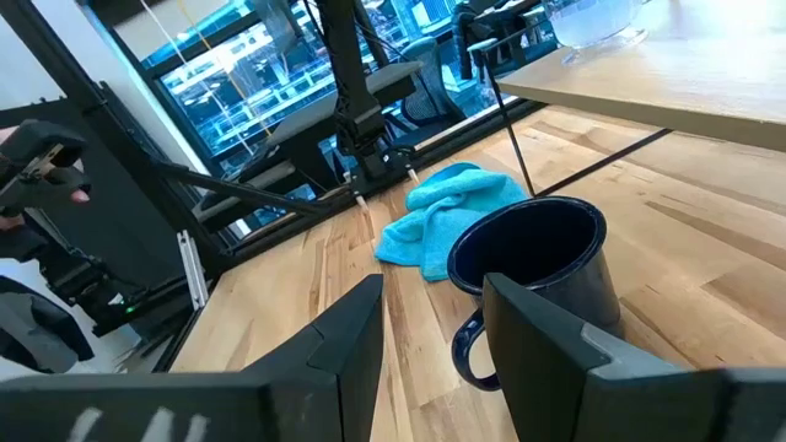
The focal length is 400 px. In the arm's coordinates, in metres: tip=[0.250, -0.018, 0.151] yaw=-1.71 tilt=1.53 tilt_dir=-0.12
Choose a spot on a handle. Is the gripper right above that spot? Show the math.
Handle: pixel (473, 327)
Going straight down, the gripper lands: below the picture
Error right in the picture ≈ -0.010 m
Error up in the picture ≈ 0.107 m
Picture right, in the arm's axes = (cos(yaw), sin(yaw)) = (cos(-1.71), sin(-1.71)) = (-0.139, -0.990)
Picture up, in the arm's axes = (-sin(yaw), cos(yaw)) = (0.990, -0.139)
Move = error right × picture right + error up × picture up = -0.010 × (-0.139, -0.990) + 0.107 × (0.990, -0.139) = (0.107, -0.005) m
Goal = tip + move = (0.250, -0.018) + (0.107, -0.005) = (0.357, -0.023) m
Length of the move = √(0.107² + (-0.005)²) = 0.107 m
Lined up (within 0.02 m)? 0.107 ≥ 0.02, so no
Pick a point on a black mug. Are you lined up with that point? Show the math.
Black mug: pixel (533, 241)
Going straight down, the gripper lands: below the picture
Error right in the picture ≈ 0.051 m
Error up in the picture ≈ 0.179 m
Picture right, in the arm's axes = (cos(yaw), sin(yaw)) = (cos(-1.71), sin(-1.71)) = (-0.139, -0.990)
Picture up, in the arm's axes = (-sin(yaw), cos(yaw)) = (0.990, -0.139)
Move = error right × picture right + error up × picture up = 0.051 × (-0.139, -0.990) + 0.179 × (0.990, -0.139) = (0.170, -0.075) m
Goal = tip + move = (0.250, -0.018) + (0.170, -0.075) = (0.420, -0.093) m
Length of the move = √(0.170² + (-0.075)²) = 0.186 m
Lined up (within 0.02 m)? 0.186 ≥ 0.02, so no
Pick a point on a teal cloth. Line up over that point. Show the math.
Teal cloth: pixel (464, 192)
Going straight down, the gripper lands: below the picture
Error right in the picture ≈ 0.020 m
Error up in the picture ≈ 0.400 m
Picture right, in the arm's axes = (cos(yaw), sin(yaw)) = (cos(-1.71), sin(-1.71)) = (-0.139, -0.990)
Picture up, in the arm's axes = (-sin(yaw), cos(yaw)) = (0.990, -0.139)
Move = error right × picture right + error up × picture up = 0.020 × (-0.139, -0.990) + 0.400 × (0.990, -0.139) = (0.393, -0.075) m
Goal = tip + move = (0.250, -0.018) + (0.393, -0.075) = (0.643, -0.093) m
Length of the move = √(0.393² + (-0.075)²) = 0.400 m
Already lined up (within 0.02 m)? 0.400 ≥ 0.02, so no
